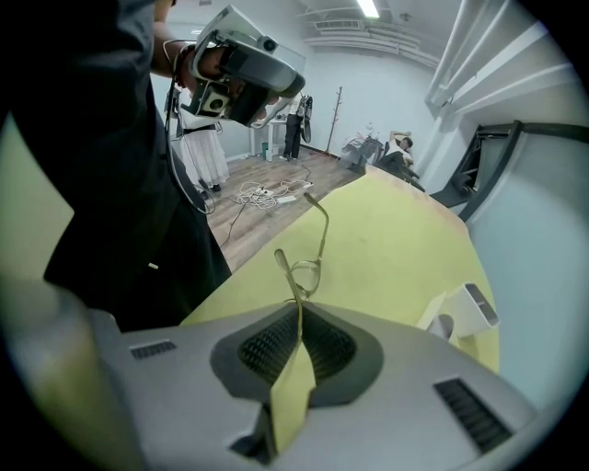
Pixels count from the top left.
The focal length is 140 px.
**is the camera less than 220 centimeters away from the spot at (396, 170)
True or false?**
True.

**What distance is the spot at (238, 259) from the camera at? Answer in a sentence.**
Seen from the camera, the spot at (238, 259) lies at a depth of 106.7 centimeters.

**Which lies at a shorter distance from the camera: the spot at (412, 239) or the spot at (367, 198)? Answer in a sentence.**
Of the spot at (412, 239) and the spot at (367, 198), the camera is closer to the spot at (412, 239).

